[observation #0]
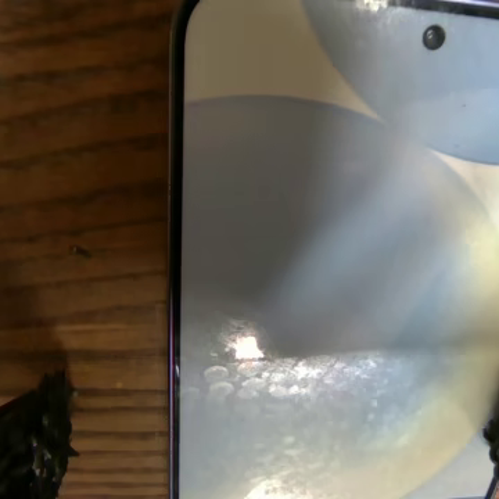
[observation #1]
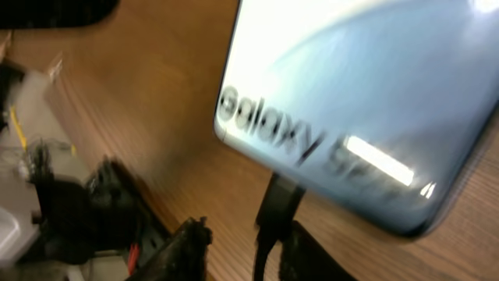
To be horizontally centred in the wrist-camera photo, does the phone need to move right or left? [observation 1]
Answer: left
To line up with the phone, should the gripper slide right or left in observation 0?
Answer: right
